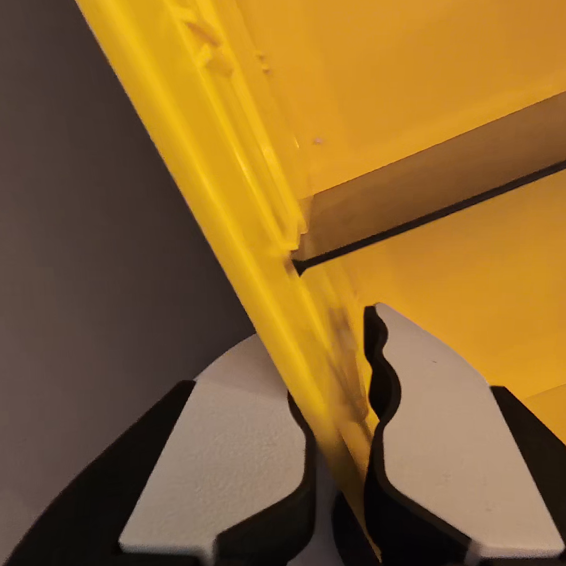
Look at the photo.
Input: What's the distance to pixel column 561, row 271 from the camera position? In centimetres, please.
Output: 17.0 cm
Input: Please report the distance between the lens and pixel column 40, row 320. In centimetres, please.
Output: 20.1 cm
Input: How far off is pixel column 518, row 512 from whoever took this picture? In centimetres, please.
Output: 5.9 cm
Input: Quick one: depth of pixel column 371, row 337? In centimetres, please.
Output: 11.7 cm
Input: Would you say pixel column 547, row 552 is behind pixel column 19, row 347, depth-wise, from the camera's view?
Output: No
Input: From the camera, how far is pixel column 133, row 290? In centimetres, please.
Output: 19.4 cm
